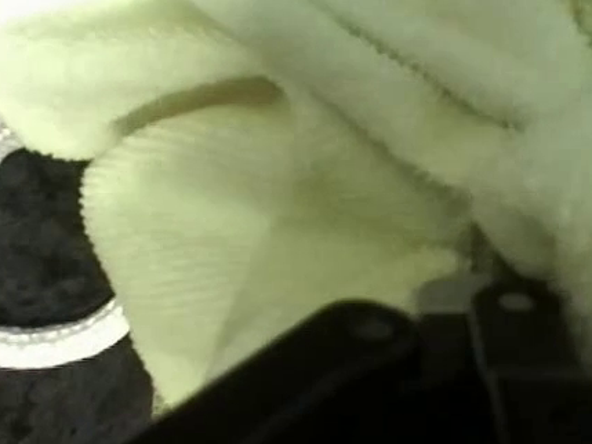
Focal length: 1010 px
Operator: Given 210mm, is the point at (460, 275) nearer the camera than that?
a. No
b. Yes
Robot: b.
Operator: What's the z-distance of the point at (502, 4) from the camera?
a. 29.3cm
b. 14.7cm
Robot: b.
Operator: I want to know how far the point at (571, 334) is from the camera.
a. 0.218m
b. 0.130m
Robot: b.
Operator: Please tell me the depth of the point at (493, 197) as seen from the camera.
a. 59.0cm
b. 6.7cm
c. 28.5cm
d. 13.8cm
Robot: d.
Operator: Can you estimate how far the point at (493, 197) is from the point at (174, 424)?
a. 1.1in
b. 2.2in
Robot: b.
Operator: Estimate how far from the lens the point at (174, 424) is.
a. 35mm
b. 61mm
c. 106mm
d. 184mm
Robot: c.
